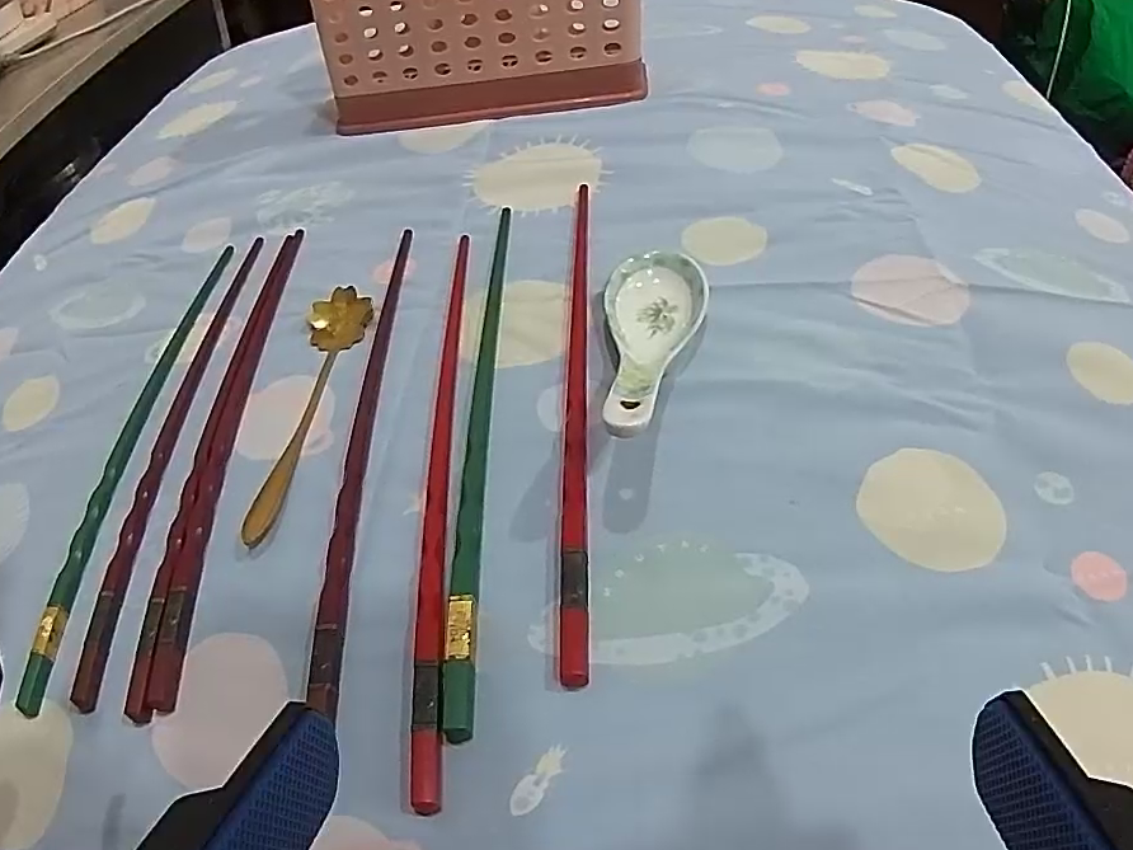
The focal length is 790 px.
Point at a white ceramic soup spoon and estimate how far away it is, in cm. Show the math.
Position in the image: (649, 337)
Opposite edges: (606, 344), (690, 344)
Apparent span = 690 - 606 = 84 px
Real span ~ 2.9 cm
Depth = focal length * real span / apparent span = 790 * 2.9 / 84 = 27.3 cm
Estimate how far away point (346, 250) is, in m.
0.323
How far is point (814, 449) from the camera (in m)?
0.245
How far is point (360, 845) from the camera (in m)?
0.169
